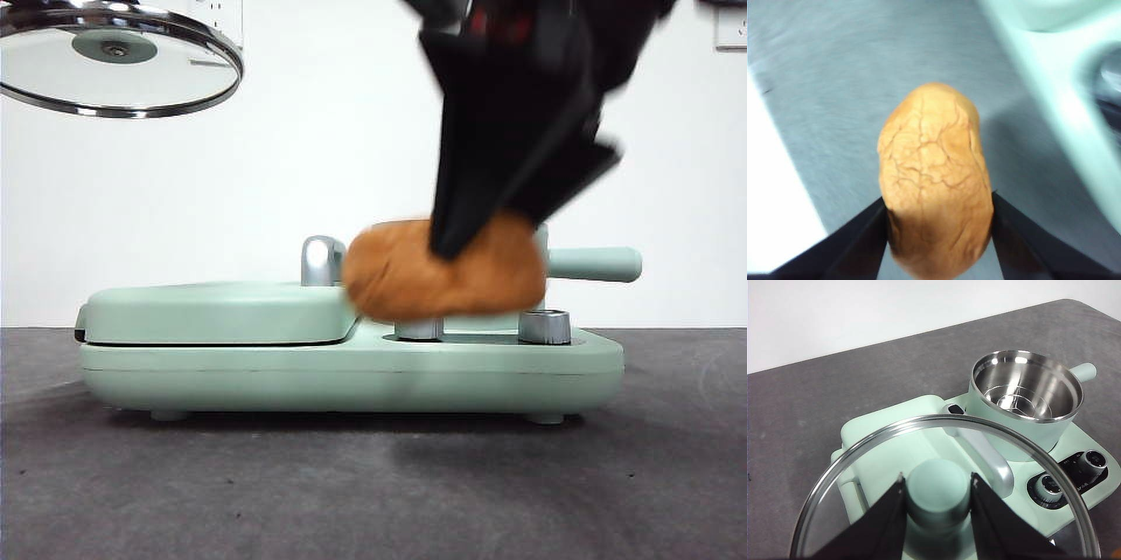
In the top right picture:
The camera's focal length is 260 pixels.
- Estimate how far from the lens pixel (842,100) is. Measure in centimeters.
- 23.9 centimetres.
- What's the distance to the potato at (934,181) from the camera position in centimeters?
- 9.4 centimetres.
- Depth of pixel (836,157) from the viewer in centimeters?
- 23.6 centimetres.
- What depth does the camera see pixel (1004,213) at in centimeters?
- 9.8 centimetres.
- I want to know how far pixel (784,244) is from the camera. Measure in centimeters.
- 23.6 centimetres.
